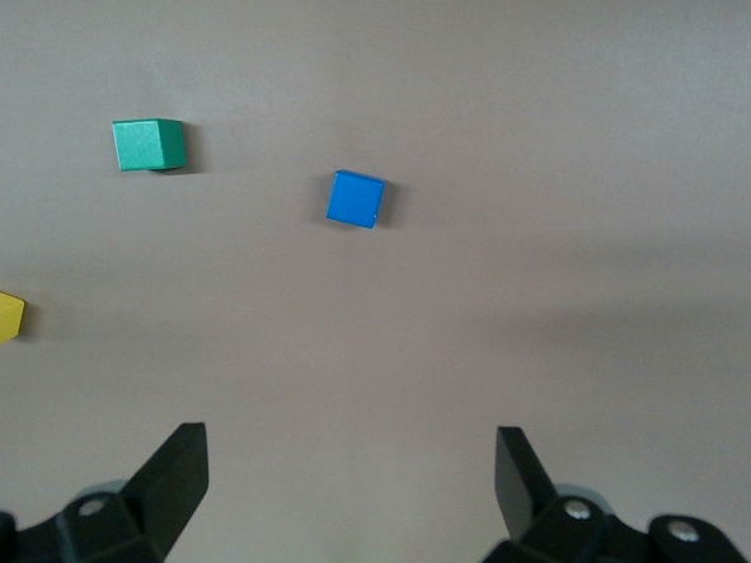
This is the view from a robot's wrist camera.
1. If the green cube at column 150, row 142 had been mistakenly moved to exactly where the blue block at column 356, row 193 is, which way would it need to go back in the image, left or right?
left
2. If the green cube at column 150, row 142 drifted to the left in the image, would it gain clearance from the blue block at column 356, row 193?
yes
